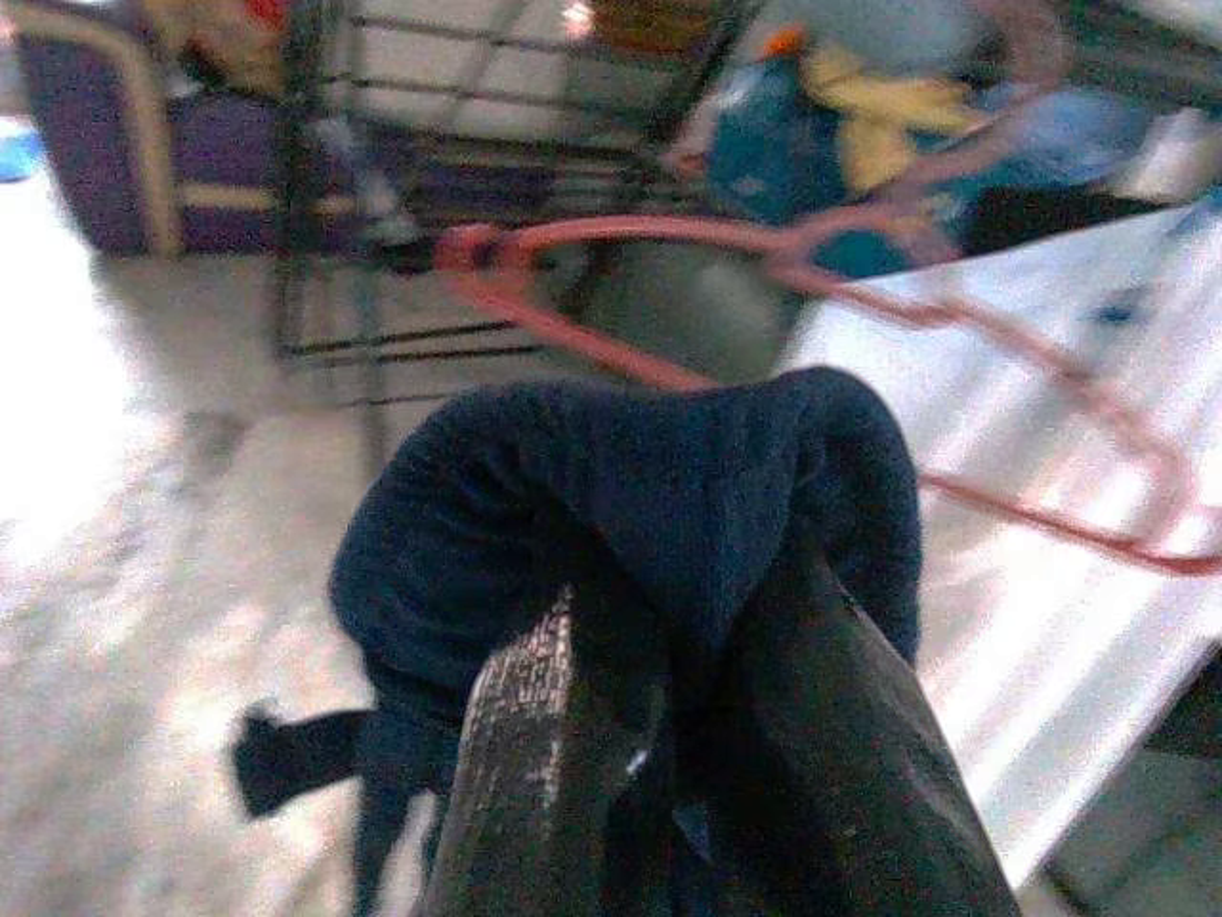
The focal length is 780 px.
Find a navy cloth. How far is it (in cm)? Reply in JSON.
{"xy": [690, 482], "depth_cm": 6.8}
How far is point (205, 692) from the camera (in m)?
0.836
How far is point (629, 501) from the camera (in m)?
0.070
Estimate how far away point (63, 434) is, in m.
1.092
